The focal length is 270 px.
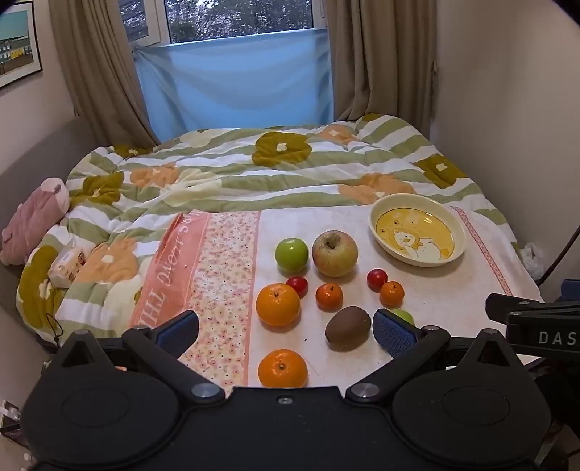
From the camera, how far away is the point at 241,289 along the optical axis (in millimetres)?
431

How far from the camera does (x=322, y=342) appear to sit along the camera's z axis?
1.171ft

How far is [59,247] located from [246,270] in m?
0.782

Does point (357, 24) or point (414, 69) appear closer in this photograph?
point (357, 24)

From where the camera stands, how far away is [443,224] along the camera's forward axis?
49.2 cm

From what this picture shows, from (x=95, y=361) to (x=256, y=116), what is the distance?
1.693 m

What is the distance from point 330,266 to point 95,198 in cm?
103.6

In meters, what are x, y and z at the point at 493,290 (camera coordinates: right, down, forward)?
(0.374, 0.070, 0.378)

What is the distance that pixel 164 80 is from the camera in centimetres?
128.9

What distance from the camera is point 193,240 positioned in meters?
0.519

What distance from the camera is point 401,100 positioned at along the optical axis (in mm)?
1307

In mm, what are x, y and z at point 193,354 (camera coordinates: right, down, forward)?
(-133, 149, 353)

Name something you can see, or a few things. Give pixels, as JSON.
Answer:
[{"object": "green apple", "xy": [403, 315]}]

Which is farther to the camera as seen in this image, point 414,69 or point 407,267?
point 414,69

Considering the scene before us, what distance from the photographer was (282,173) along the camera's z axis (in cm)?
100.2

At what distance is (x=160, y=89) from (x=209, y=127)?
0.427 metres

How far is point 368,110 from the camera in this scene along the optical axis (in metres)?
1.263

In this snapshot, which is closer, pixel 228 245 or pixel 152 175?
pixel 228 245
